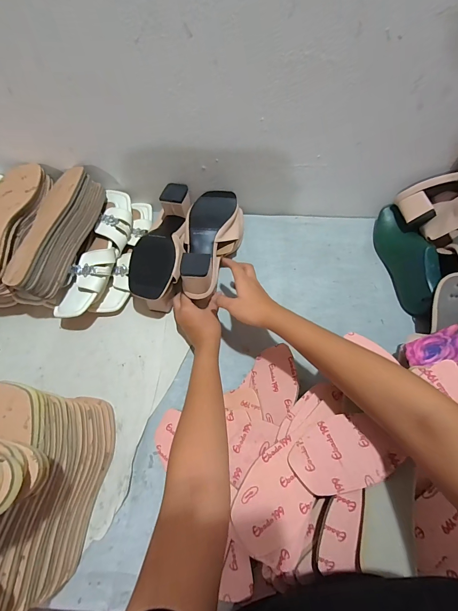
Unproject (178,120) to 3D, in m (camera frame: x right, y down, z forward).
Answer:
(-0.080, -0.295, 0.491)

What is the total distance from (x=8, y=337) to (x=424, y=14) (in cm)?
79.2

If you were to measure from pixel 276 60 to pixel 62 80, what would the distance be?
324 millimetres

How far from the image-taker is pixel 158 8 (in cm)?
35.9

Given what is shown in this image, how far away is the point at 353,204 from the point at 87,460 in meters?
0.65

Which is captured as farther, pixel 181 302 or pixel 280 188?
pixel 280 188

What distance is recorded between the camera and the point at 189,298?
53.3 centimetres

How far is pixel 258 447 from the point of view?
45.2 centimetres

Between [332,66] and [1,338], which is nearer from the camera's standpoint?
[332,66]

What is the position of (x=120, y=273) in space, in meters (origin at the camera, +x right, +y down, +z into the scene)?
(-0.208, -0.062, 0.592)

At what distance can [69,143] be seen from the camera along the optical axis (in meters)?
0.55

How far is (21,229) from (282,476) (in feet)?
1.95

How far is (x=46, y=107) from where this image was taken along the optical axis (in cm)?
50.3

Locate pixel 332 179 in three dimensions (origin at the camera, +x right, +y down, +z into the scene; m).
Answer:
(0.195, -0.236, 0.579)

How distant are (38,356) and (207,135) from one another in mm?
497

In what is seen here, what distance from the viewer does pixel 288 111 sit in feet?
1.50

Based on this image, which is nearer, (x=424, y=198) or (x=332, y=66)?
(x=332, y=66)

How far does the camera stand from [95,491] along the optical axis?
46.9 cm

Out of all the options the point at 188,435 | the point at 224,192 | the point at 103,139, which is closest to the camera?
the point at 188,435

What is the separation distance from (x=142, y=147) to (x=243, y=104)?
20.0 centimetres

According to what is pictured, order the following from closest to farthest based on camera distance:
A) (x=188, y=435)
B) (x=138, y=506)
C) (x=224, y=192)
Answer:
(x=188, y=435), (x=138, y=506), (x=224, y=192)

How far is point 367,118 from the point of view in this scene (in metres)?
0.47

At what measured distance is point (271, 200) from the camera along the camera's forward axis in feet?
2.08
